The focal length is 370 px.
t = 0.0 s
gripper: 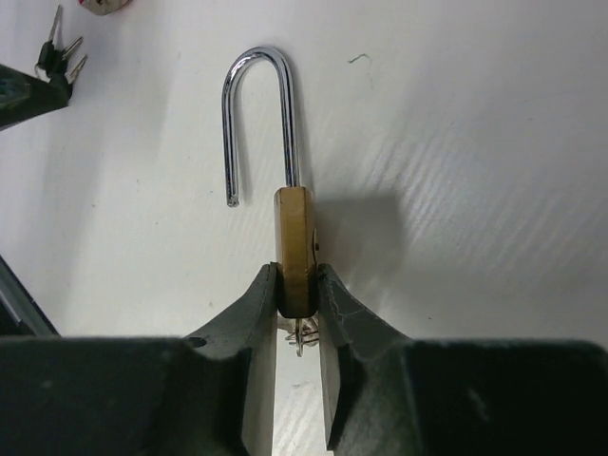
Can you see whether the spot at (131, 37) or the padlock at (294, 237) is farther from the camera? spot at (131, 37)
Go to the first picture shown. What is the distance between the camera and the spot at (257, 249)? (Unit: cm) 20.1
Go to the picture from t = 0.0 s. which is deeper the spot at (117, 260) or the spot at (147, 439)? spot at (117, 260)
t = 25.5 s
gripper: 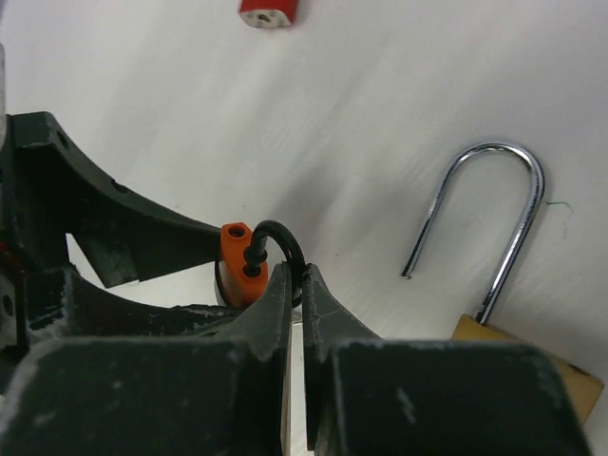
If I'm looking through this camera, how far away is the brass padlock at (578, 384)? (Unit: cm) 14.6
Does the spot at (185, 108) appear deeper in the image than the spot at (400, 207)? yes
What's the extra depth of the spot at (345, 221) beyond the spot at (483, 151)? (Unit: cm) 3.8
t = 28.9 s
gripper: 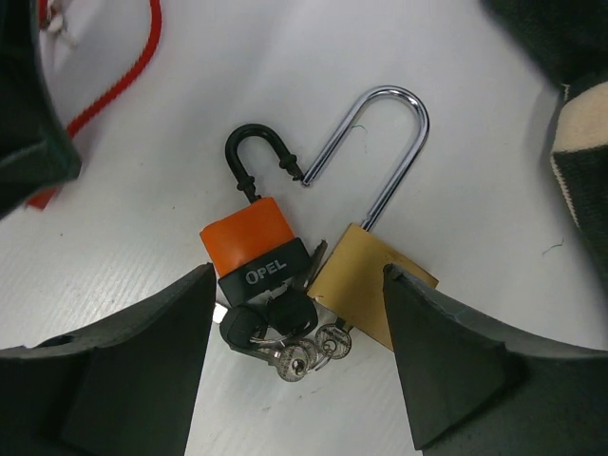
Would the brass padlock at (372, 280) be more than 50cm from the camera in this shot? no
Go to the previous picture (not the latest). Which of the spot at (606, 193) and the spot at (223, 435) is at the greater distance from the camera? spot at (606, 193)
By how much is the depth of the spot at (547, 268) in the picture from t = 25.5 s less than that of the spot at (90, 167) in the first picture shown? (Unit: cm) 13.3
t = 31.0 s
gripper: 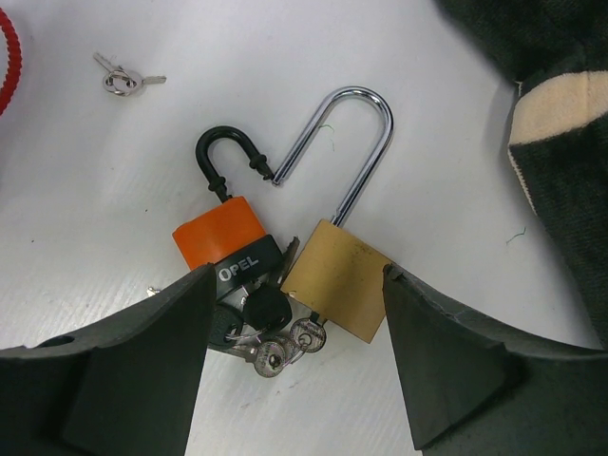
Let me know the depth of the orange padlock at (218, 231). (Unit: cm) 18.4
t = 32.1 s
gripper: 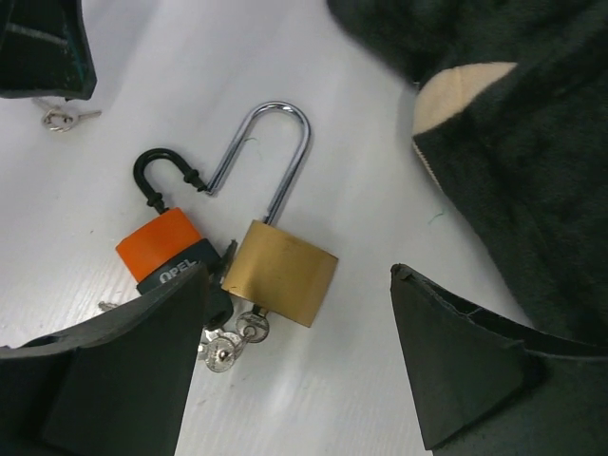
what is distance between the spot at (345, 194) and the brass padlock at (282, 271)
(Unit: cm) 6.9
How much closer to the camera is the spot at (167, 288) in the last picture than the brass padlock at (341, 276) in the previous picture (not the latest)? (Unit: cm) 8.2
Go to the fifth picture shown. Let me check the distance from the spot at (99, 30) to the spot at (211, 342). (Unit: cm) 21.1
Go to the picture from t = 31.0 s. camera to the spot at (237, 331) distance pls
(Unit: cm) 19.4
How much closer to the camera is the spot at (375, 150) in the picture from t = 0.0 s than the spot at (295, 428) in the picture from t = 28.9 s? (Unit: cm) 3.8
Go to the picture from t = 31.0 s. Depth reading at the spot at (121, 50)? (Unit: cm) 20.5
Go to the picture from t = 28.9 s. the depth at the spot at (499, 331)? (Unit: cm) 8.1
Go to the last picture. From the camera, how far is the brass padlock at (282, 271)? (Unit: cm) 21.4
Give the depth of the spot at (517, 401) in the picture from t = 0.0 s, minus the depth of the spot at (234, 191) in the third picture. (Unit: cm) -16.9
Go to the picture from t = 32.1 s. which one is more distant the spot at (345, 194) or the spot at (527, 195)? spot at (345, 194)
